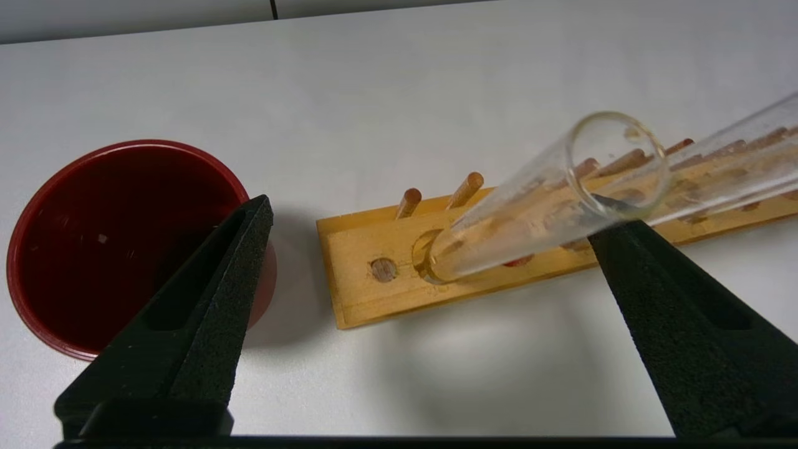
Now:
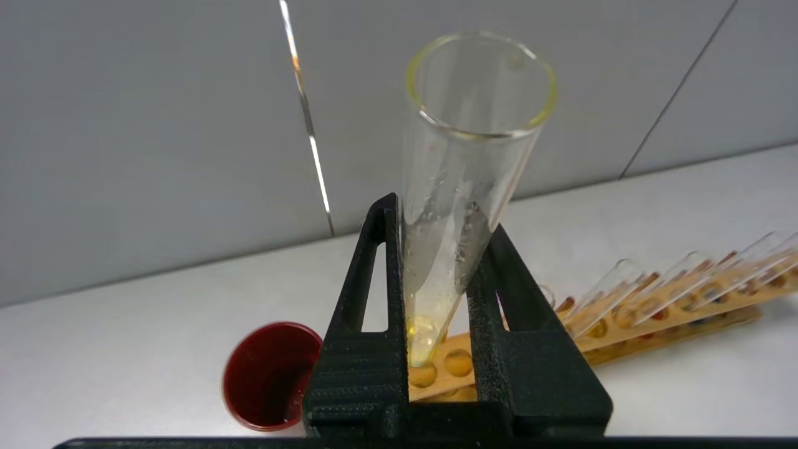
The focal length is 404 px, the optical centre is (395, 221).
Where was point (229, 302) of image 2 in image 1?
[79, 114]
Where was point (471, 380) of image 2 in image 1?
[529, 274]
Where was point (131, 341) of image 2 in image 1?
out of view
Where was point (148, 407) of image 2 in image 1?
out of view
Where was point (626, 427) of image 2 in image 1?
hidden
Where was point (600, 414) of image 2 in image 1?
on the gripper
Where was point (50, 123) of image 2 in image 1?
out of view
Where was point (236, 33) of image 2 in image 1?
out of view
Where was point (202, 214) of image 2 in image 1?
out of view
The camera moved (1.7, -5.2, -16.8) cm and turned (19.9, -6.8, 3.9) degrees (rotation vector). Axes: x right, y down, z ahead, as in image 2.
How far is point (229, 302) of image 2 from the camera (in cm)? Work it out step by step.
In image 1: (79, 114)
Lens distortion: small
With the camera's turn undone = (79, 114) rotated by (-19.9, 6.8, -3.9) degrees = (154, 278)
Shift in x = 154 - 229 = -75 px
Pixels from centre = 154 - 395 = -241 px
Depth = (focal length * move right - pixels from centre * move ahead) / shift = (404 * 1.7 - (-241) * (-16.8)) / (-75) = (686.8 - 4048.8) / (-75) = -3362 / (-75) = 44.8 cm
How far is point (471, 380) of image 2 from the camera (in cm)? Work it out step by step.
In image 1: (529, 274)
Lens distortion: small
With the camera's turn undone = (529, 274) rotated by (-19.9, 6.8, -3.9) degrees = (614, 424)
Shift in x = 614 - 471 = 143 px
Pixels from centre = 614 - 395 = 219 px
Depth = (focal length * move right - pixels from centre * move ahead) / shift = (404 * 1.7 - 219 * (-16.8)) / 143 = (686.8 - (-3679.2)) / 143 = 4366 / 143 = 30.5 cm
